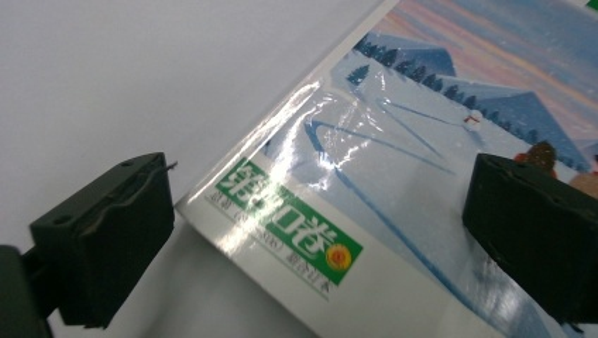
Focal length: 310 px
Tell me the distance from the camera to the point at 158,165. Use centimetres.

I'd estimate 7.9 centimeters.

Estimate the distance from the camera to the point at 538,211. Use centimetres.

Roughly 6.9 centimeters from the viewpoint.

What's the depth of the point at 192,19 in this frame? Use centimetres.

Somewhere near 14.8 centimeters.

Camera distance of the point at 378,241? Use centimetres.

It's about 8.9 centimeters away.

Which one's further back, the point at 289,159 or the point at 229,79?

Probably the point at 229,79.

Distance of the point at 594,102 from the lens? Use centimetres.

12.2 centimeters from the camera.

